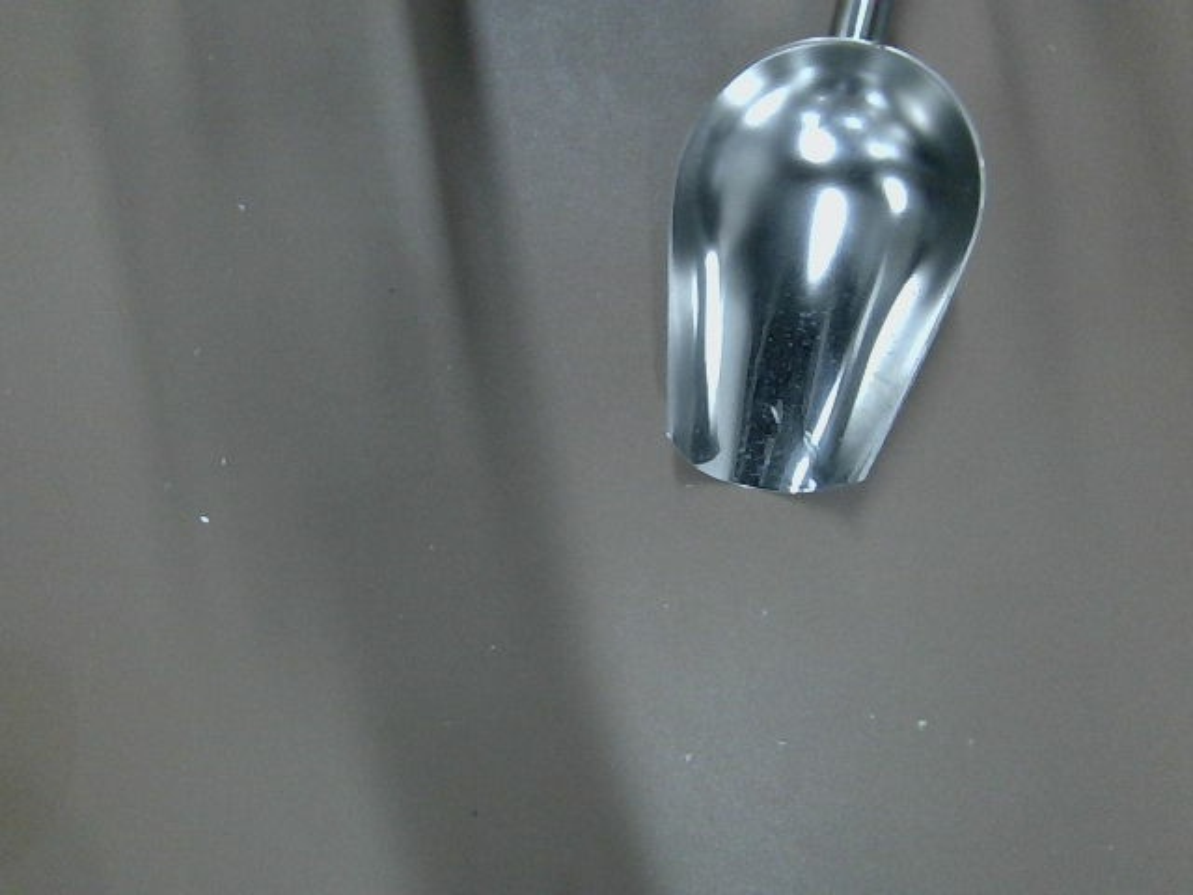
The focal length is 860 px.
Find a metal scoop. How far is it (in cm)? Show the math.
Location: (830, 187)
Opposite edges: (674, 214), (961, 272)
Span in pixels = sqrt((961 - 674)**2 + (272 - 214)**2) = 293 px
True span ~ 9.5 cm
Distance = focal length * true span / span in pixels = 860 * 9.5 / 293 = 27.9 cm
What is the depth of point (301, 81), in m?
0.319
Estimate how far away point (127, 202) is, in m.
0.324
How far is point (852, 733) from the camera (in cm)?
31.3
